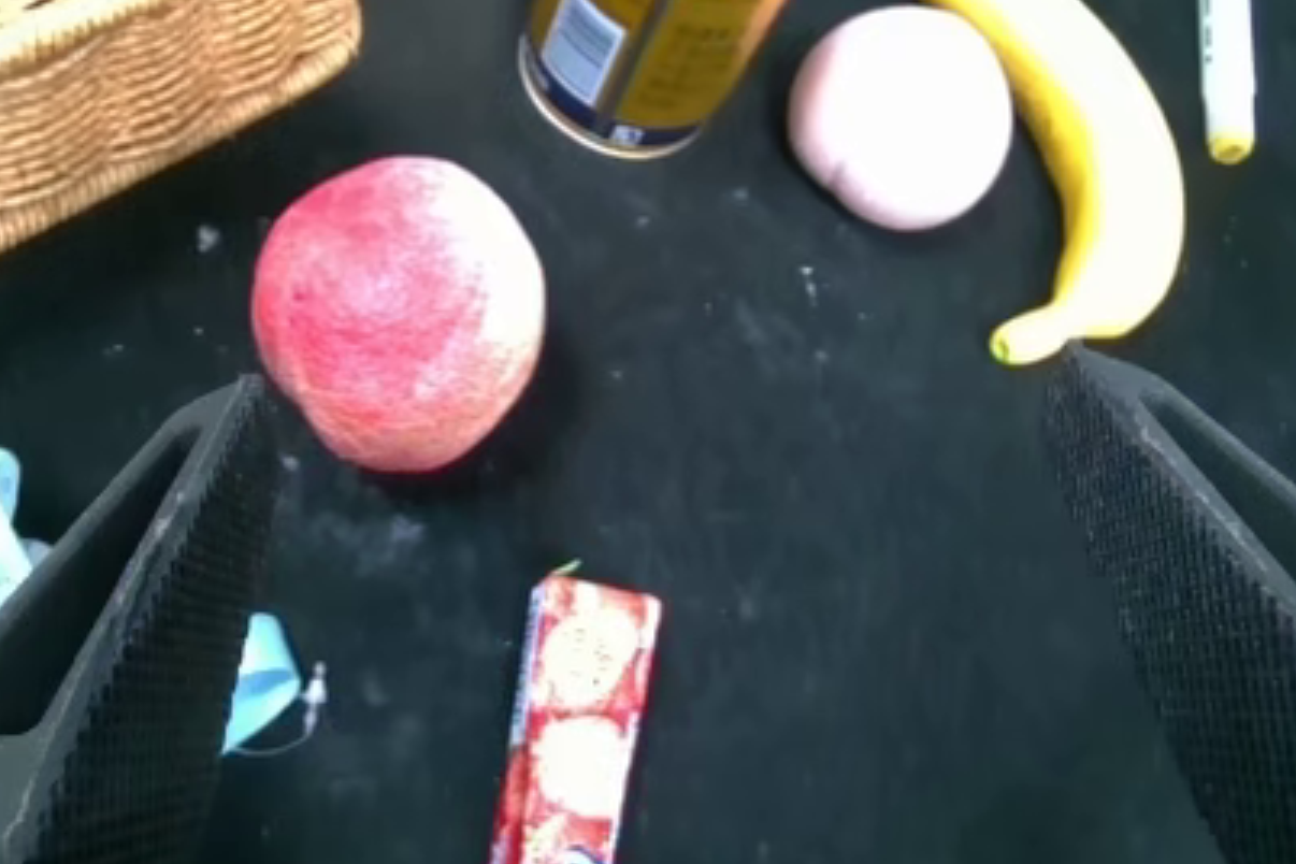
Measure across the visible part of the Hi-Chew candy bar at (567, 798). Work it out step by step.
Real span ≈ 2.7 cm
Edge pixels: (504, 787), (622, 808)
Apparent span = √((622 - 504)² + (808 - 787)²) = 120 px
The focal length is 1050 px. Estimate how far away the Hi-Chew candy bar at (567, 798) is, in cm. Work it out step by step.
Depth = focal length × real span / apparent span = 1050 × 2.7 / 120 = 23.6 cm
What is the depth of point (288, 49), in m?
0.28
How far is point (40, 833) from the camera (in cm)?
6.8
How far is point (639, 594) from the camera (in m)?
0.26
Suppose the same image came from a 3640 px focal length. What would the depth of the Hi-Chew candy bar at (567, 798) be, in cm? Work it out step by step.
Depth = focal length × real span / apparent span = 3640 × 2.7 / 120 = 81.9 cm
